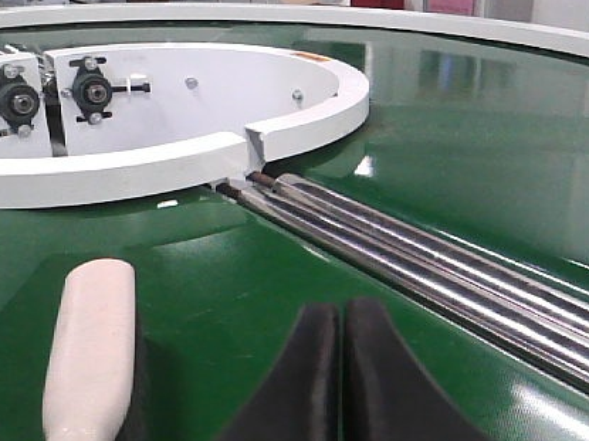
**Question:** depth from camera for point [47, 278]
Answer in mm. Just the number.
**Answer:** 514

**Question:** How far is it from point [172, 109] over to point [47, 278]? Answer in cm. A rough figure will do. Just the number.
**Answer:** 68

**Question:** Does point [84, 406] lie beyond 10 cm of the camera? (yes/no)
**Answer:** Yes.

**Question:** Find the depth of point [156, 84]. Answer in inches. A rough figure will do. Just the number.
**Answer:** 45

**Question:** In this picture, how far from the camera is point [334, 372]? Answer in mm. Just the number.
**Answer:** 100

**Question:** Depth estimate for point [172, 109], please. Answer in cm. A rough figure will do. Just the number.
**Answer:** 115

